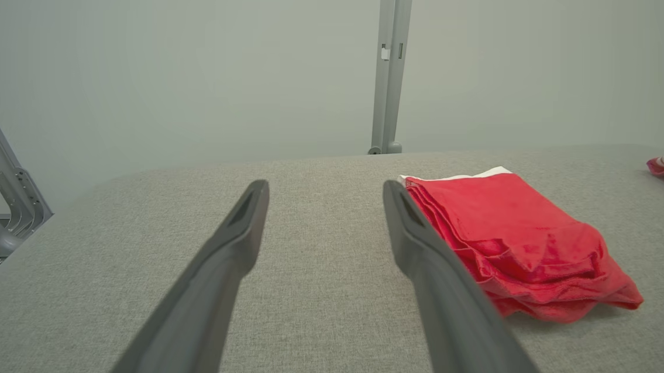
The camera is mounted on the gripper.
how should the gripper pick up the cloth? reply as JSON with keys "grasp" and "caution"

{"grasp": "pinch a raised fold or edge of the cloth between the fingertips", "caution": "lift slowly so it doesn't unfold or slip, and don't press hard into the table"}

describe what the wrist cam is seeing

Two grey gripper fingers are over a grey fabric-like surface with a crumpled, partly folded red cloth on the right, and a pale wall with a metal post behind.

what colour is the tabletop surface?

It's a speckled grey.

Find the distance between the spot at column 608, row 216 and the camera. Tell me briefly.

33.4 cm or so.

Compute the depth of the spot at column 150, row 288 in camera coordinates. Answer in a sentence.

It's about 25.5 cm away.

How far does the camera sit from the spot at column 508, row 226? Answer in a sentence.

I'd estimate 25.1 cm.

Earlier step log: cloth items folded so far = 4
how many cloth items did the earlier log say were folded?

4 items

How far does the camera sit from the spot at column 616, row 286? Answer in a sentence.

I'd say 20.4 cm.

